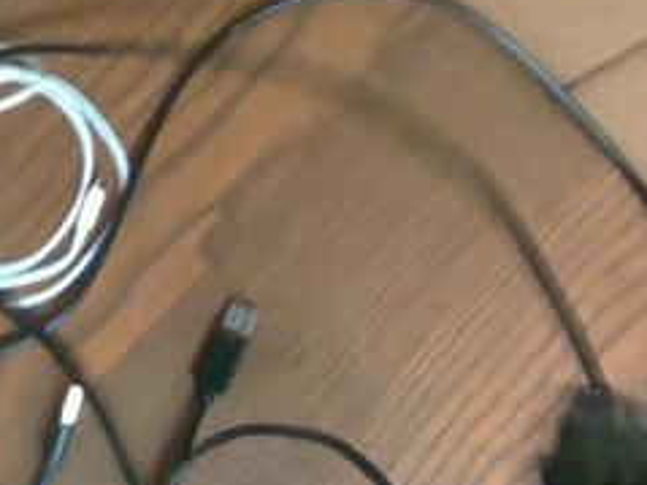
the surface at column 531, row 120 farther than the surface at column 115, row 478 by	7.1 centimeters
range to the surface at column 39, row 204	38.4 centimeters
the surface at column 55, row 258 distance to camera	38.3 centimeters
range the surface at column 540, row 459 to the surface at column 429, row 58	18.8 centimeters
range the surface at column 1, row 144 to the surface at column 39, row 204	3.3 centimeters
